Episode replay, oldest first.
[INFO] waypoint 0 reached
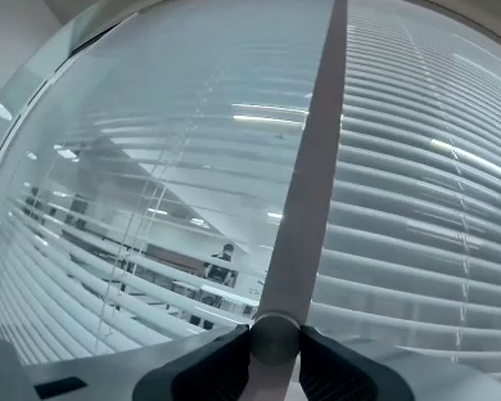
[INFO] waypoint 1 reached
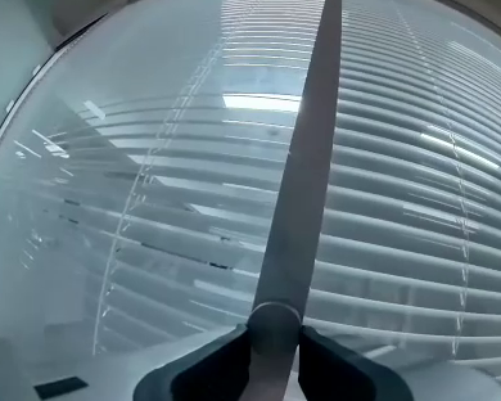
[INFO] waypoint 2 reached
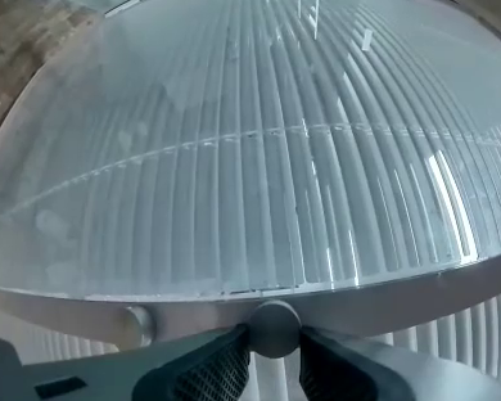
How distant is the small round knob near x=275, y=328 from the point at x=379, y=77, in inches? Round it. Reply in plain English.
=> Roughly 12 in in a straight line.
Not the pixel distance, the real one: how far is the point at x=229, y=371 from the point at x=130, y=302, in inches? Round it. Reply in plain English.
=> It's about 3 in.
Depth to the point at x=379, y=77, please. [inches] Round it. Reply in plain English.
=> About 8 in from the camera.
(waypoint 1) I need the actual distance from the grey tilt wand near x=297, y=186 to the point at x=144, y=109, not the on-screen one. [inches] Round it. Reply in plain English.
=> They're about 9 in apart.
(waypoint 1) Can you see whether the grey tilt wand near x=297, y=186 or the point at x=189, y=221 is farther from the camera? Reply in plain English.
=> The point at x=189, y=221.
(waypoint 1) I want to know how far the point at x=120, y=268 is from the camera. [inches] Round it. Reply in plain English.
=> Close to 6 in.
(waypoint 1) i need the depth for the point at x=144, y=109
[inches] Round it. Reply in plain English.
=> 9 in from the camera.
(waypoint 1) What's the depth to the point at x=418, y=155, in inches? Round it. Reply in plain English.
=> 5 in or so.
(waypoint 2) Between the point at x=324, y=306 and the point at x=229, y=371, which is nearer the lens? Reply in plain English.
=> The point at x=229, y=371 is closer.
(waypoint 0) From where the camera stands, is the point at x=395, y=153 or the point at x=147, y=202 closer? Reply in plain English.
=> the point at x=395, y=153
